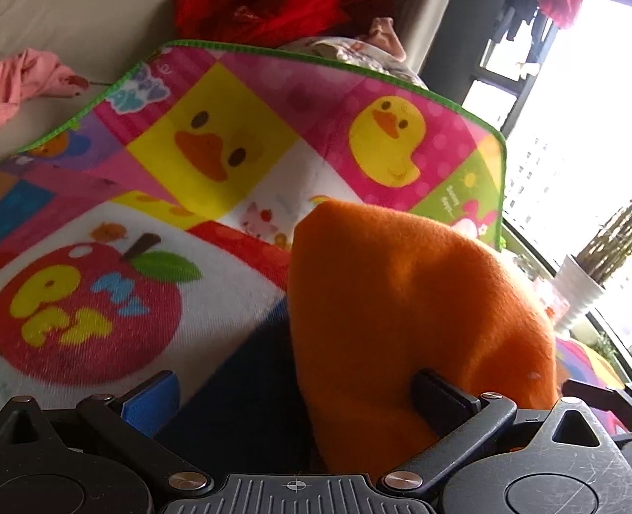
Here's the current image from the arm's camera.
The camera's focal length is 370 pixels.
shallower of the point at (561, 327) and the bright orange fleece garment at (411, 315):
the bright orange fleece garment at (411, 315)
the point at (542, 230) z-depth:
2275 mm
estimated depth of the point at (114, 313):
187 mm
